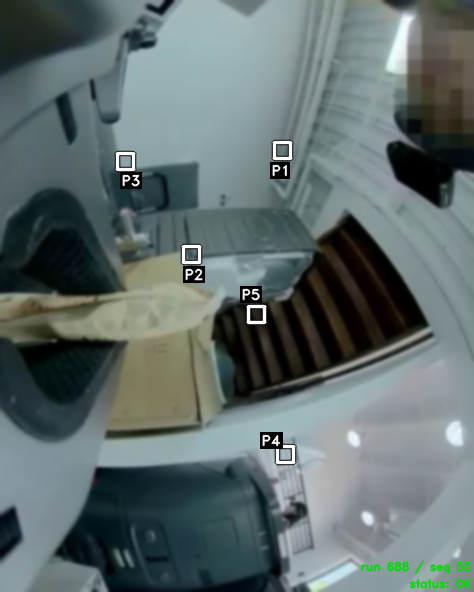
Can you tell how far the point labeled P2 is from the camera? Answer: Approx. 0.99m
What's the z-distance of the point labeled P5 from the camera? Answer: Approx. 2.42m
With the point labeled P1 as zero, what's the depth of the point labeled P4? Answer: Approx. 2.21m
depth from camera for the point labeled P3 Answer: Approx. 1.79m
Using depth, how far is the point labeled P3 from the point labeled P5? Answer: Approx. 2.58m
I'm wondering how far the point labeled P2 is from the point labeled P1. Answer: Approx. 2.35m
